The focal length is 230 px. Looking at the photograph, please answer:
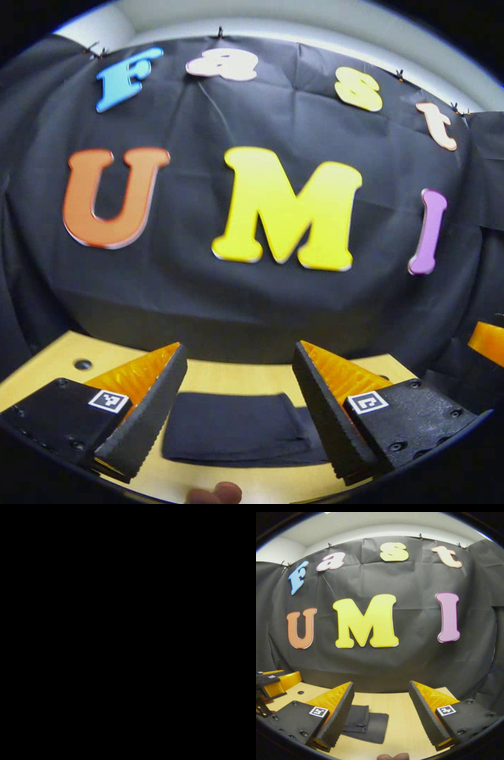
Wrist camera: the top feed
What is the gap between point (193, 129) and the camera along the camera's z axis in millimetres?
440

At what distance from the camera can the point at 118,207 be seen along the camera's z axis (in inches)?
17.40

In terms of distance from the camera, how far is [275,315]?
0.47 metres

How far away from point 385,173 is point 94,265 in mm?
765

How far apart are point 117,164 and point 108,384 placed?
550mm

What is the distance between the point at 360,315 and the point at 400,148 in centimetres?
52.5

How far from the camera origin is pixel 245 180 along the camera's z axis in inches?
17.47

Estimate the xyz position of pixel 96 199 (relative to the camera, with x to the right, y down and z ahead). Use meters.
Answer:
(-0.374, -0.147, 0.435)

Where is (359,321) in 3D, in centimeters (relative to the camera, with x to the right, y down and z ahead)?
(27.6, 19.8, 50.2)

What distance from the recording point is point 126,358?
47.1cm

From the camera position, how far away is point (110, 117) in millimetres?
420

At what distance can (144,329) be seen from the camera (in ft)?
1.50

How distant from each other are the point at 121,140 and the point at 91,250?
1.058ft

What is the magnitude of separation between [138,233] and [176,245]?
96 mm

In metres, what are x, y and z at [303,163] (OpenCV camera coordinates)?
(0.114, -0.220, 0.449)

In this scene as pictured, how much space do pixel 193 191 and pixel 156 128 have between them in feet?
0.75

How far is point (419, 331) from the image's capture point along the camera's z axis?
0.56 metres

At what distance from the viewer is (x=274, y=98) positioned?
430 millimetres
